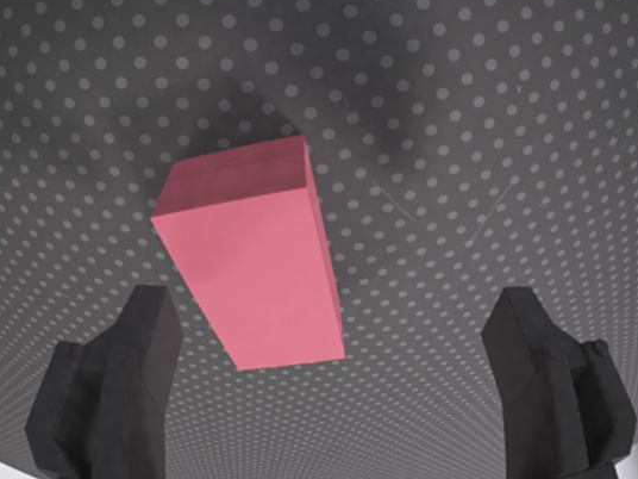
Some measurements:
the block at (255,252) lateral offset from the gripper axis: 2.2 cm to the left
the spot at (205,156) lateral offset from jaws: 3.9 cm to the left
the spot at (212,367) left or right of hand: left
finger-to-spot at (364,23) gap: 7.7 cm
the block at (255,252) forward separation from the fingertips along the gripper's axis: 1.2 cm
